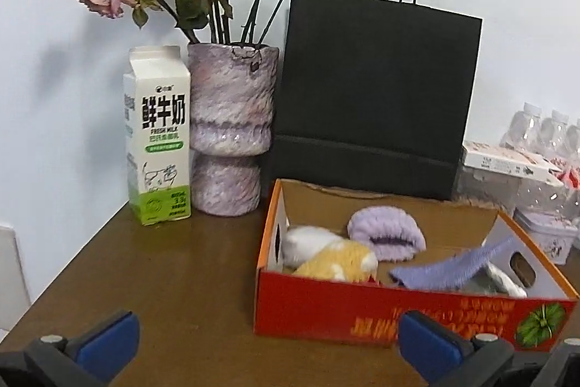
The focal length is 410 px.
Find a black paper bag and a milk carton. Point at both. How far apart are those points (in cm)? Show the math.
Black paper bag: pixel (374, 96), depth ≈ 49.8 cm
Milk carton: pixel (158, 134), depth ≈ 49.5 cm
Gap across the image ≈ 28.1 cm
Depth gap = 49.8 − 49.5 = 0.3 cm
Straight-line distance = √(gap across the image² + depth gap²) = √(28.1² + 0.3²) = 28.1 cm
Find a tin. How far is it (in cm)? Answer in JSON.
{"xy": [547, 232], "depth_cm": 51.2}
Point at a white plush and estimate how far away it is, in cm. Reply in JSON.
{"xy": [304, 242], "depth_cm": 43.7}
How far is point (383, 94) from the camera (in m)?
0.49
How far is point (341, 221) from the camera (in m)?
0.55
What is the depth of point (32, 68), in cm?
63.2
